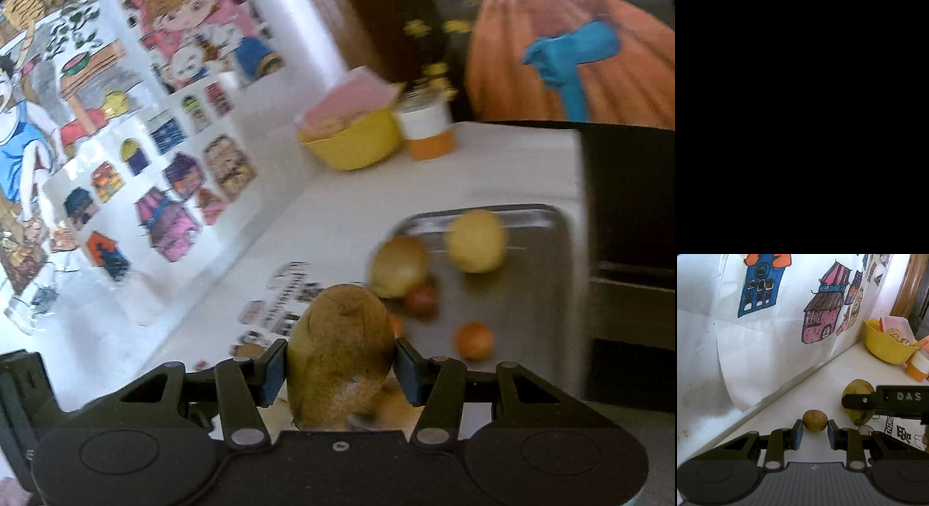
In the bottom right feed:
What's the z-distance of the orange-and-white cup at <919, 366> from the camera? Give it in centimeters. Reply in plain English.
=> 35.4 cm, roughly.
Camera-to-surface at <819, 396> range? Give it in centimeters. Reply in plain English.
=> Roughly 22.5 cm from the viewpoint.
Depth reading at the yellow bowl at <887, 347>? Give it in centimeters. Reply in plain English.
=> The camera is 36.6 cm from the yellow bowl at <887, 347>.
